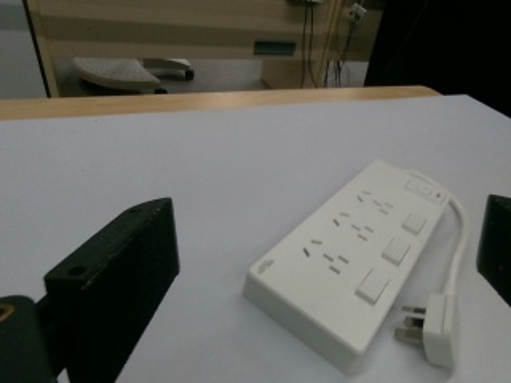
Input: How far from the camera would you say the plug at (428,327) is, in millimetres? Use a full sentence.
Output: From the viewpoint of this photo, the plug at (428,327) is 207 millimetres away.
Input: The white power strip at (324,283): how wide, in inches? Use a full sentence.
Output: The span of the white power strip at (324,283) from edge to edge is 3.3 inches.
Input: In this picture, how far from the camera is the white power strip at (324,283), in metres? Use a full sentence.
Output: In this image, the depth of the white power strip at (324,283) is roughly 0.225 metres.
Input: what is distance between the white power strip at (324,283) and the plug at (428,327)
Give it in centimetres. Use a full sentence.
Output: The white power strip at (324,283) and the plug at (428,327) sit about 6.7 centimetres from each other.
